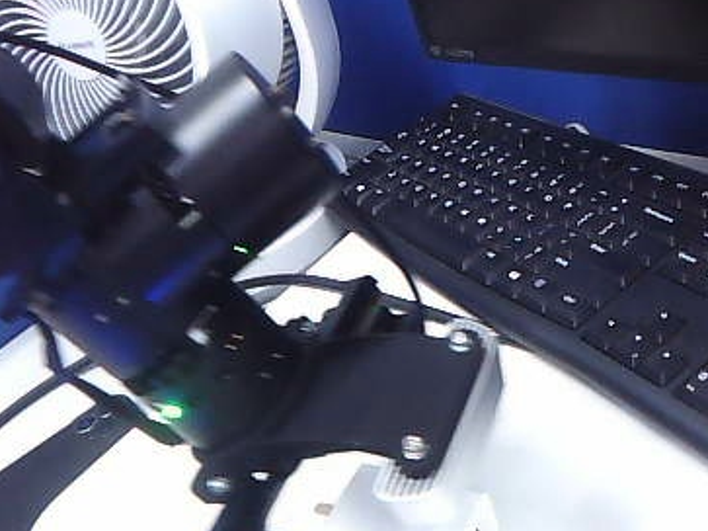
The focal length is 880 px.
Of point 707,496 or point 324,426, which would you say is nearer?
point 324,426

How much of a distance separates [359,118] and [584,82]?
0.269 metres

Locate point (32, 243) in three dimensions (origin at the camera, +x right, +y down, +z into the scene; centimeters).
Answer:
(-10.4, -0.7, 29.7)

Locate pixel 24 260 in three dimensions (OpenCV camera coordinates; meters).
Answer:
(-0.107, -0.002, 0.299)

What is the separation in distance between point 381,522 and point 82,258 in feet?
0.553

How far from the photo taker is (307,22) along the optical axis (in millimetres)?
652

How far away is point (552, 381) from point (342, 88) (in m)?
0.449

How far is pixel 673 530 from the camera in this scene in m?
0.382

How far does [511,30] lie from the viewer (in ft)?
1.561

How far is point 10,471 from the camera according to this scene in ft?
2.038

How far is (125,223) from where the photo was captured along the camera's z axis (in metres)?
0.303

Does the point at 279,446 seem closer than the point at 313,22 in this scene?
Yes

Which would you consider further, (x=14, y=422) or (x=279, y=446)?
(x=14, y=422)

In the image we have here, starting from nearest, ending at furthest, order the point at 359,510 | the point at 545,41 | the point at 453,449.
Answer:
the point at 453,449 → the point at 359,510 → the point at 545,41

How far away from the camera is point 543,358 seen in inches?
19.29

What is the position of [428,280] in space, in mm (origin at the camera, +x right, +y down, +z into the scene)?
(48, 9, 569)

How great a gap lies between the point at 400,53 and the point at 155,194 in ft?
1.609

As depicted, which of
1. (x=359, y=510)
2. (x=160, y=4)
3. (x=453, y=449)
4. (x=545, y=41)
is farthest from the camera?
(x=160, y=4)

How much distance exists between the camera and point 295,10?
2.105 ft

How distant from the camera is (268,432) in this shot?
329mm

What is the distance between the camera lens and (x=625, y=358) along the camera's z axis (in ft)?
1.434

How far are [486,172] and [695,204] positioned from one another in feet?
0.521

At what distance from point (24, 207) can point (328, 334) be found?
0.123m
